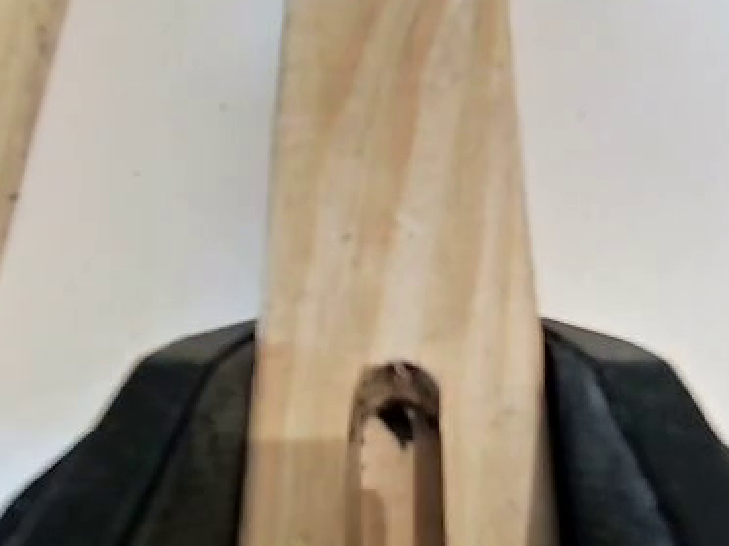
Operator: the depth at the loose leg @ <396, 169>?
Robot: 93 millimetres.
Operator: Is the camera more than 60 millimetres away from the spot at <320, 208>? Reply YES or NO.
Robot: YES.
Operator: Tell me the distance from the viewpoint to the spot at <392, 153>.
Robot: 95 millimetres.
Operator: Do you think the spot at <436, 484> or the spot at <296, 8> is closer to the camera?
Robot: The spot at <436, 484>.
